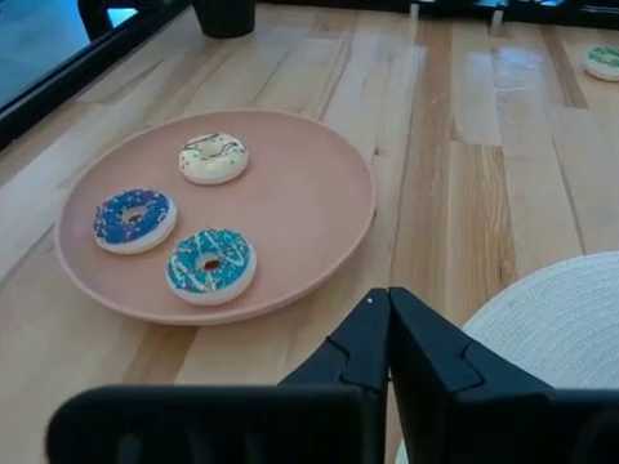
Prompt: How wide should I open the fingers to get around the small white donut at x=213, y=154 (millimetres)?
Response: roughly 48 millimetres

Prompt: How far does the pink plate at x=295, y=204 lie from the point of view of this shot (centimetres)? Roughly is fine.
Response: roughly 29 centimetres

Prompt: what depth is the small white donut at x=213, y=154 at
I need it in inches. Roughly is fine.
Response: roughly 12 inches

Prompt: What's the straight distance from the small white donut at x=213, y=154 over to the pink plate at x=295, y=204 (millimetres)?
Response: roughly 73 millimetres

